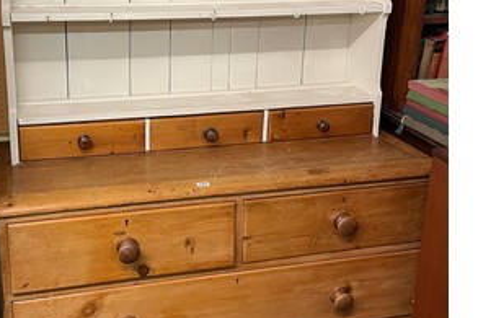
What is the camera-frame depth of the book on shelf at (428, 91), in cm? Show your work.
Opposite edges: (408, 92), (448, 92)
Physical size across the view ~ 11.6 cm
Apparent size = 448 - 408 = 40 px
Focal length ~ 600 px
Depth = focal length * physical size / apparent size = 600 * 11.6 / 40 = 174.0 cm
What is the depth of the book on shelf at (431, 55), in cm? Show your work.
Opposite edges: (433, 36), (432, 79)
Physical size across the view ~ 13.4 cm
Apparent size = sqrt((433 - 432)**2 + (79 - 36)**2) = 43 px
Depth = focal length * physical size / apparent size = 600 * 13.4 / 43 = 187.0 cm
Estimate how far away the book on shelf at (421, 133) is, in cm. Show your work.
Opposite edges: (399, 123), (448, 137)
Physical size across the view ~ 14.9 cm
Apparent size = sqrt((448 - 399)**2 + (137 - 123)**2) = 51 px
Depth = focal length * physical size / apparent size = 600 * 14.9 / 51 = 175.3 cm
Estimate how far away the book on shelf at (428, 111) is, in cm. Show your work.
Opposite edges: (405, 104), (448, 116)
Physical size across the view ~ 13.0 cm
Apparent size = sqrt((448 - 405)**2 + (116 - 104)**2) = 45 px
Depth = focal length * physical size / apparent size = 600 * 13.0 / 45 = 173.3 cm
